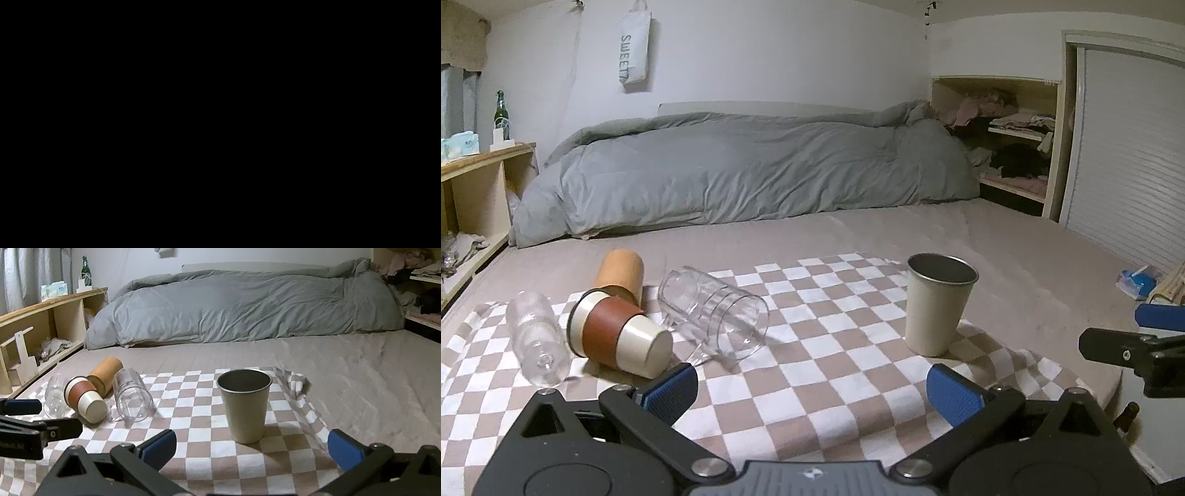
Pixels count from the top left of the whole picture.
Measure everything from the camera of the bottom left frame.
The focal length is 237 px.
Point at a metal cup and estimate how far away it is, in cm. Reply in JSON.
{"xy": [246, 408], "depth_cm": 33.4}
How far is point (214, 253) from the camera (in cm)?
137.8
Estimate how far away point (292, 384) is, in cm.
67.4
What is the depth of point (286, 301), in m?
1.257
